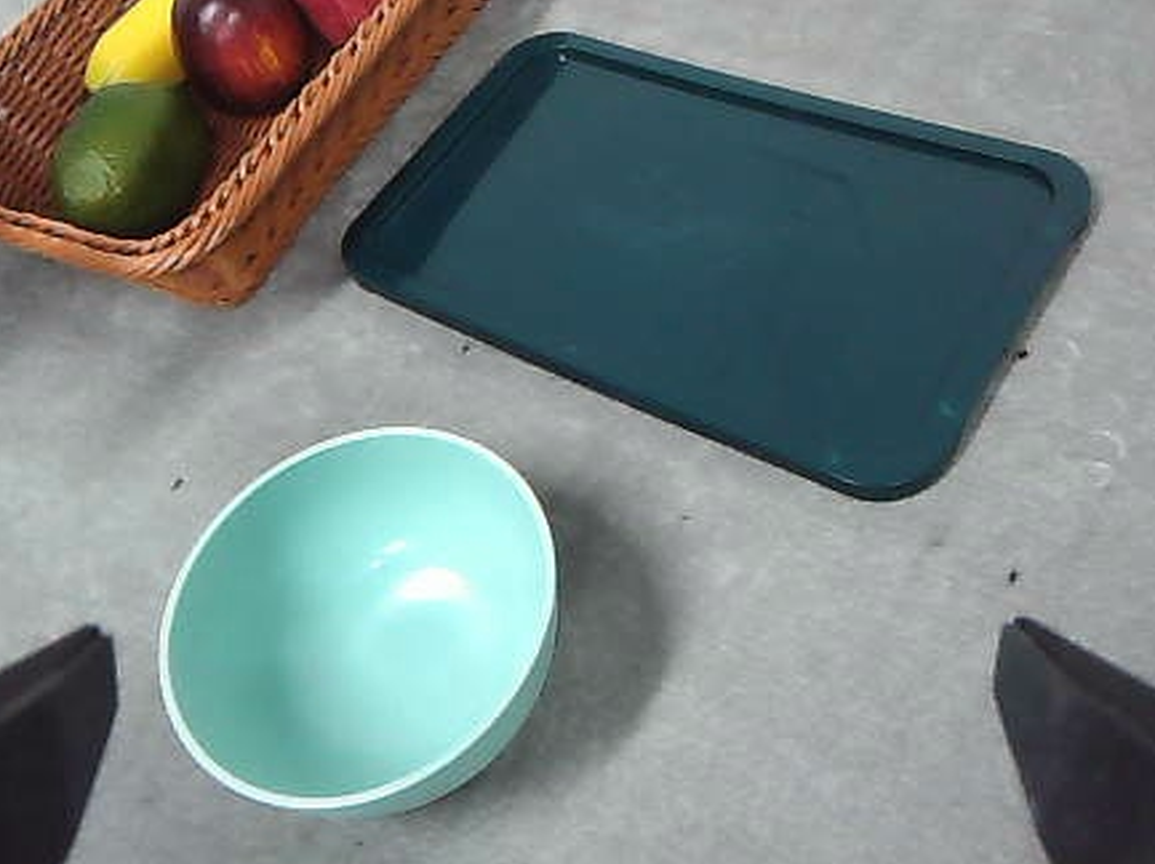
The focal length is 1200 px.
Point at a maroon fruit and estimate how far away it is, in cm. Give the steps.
Pixel: (244, 33)
Edges: (188, 72), (292, 2)
Size in pixels = sqrt((292 - 188)^2 + (72 - 2)^2) = 125 px
Actual size ≈ 5.7 cm
Depth = focal length * actual size / size in pixels = 1200 * 5.7 / 125 = 54.7 cm
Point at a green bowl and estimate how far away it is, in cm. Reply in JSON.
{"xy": [361, 620], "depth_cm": 40.1}
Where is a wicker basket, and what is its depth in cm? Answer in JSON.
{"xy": [4, 137], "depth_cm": 56.8}
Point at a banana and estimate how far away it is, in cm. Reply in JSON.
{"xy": [140, 44], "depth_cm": 56.7}
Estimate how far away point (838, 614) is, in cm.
37.3
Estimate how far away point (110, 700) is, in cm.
12.4
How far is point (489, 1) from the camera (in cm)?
60.7
